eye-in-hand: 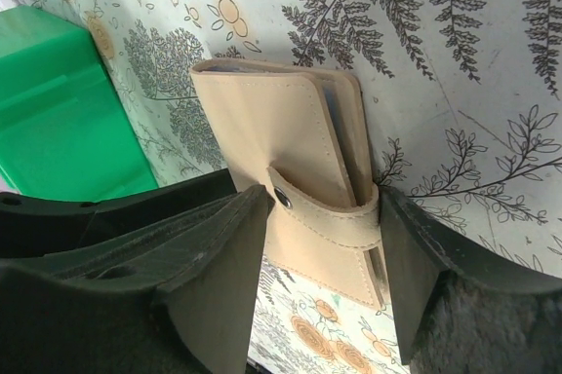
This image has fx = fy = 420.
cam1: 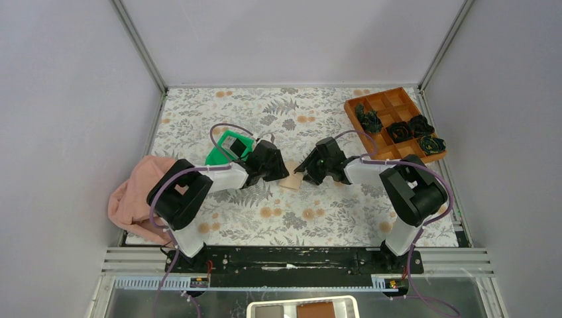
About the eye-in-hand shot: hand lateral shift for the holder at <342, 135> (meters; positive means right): +0.006
